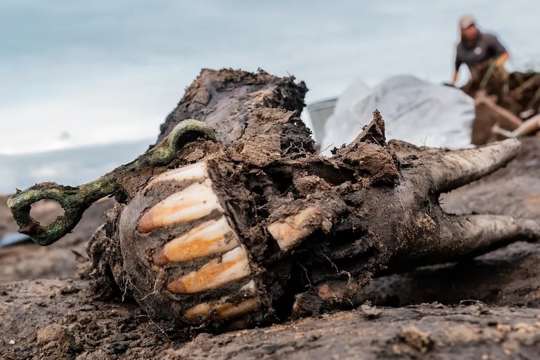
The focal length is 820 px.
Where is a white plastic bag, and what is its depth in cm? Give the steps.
Position in the image: (403, 113)
Edge pixels: (333, 113), (473, 113)
Size in the image = 473 - 333 = 140 px
True size ~ 70.0 cm
Depth = focal length * true size / size in the image = 820 * 70.0 / 140 = 410.0 cm
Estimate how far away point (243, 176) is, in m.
1.63
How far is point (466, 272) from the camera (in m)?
2.35
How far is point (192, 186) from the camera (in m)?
1.54
